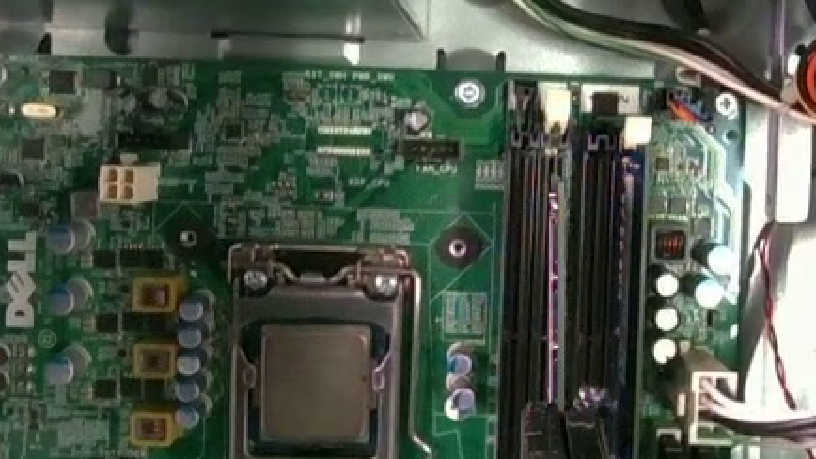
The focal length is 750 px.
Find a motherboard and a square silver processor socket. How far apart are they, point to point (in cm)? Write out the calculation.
Motherboard: pixel (232, 294), depth ≈ 20.6 cm
Square silver processor socket: pixel (316, 367), depth ≈ 20.2 cm
Gap in the image plane ≈ 3.1 cm
Depth gap = 20.6 - 20.2 = 0.4 cm
Total distance = √(gap in the image plane² + depth gap²) = √(3.1² + 0.4²) = 3.1 cm
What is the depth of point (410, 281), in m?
0.208
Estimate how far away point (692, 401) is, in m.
0.189
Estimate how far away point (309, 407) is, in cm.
20.2
